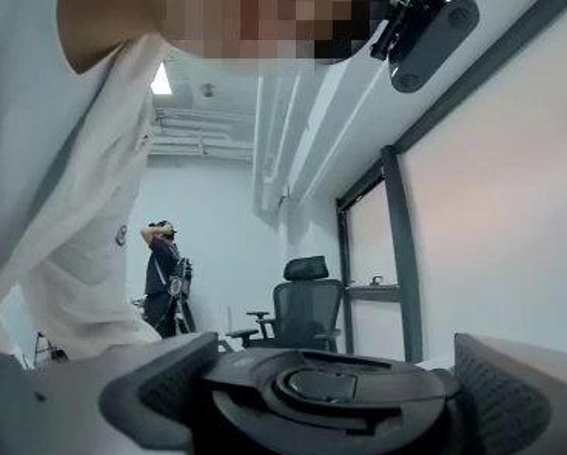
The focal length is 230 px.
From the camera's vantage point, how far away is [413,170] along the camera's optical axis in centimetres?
119.3

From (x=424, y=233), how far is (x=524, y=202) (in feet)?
1.881

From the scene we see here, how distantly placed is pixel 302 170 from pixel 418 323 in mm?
1608

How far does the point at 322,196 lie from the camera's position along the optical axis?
2229 millimetres

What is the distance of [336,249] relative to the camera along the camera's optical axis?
217.3cm

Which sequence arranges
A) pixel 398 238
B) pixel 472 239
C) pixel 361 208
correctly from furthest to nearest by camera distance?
pixel 361 208, pixel 398 238, pixel 472 239

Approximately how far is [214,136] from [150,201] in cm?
126.4

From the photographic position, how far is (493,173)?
67.5 cm

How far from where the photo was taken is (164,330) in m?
2.137

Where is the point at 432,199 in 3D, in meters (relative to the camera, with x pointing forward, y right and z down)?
(1.043, 0.763, -0.147)

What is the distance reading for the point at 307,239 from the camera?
7.868ft

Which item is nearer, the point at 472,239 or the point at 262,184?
the point at 472,239

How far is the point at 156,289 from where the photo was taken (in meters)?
2.289

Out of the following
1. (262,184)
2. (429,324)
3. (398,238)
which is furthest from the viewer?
(262,184)

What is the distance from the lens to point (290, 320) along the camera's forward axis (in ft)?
5.331

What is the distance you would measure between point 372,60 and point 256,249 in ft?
8.490

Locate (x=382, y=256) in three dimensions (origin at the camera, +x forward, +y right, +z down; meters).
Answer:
(1.481, 0.672, 0.204)

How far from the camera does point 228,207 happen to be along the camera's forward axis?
127.62 inches

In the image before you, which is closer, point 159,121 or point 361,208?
point 361,208

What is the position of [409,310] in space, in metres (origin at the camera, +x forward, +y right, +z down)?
(1.092, 0.661, 0.457)

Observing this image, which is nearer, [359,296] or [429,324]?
[429,324]

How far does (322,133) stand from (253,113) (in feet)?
5.080

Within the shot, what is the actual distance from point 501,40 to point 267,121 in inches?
53.24
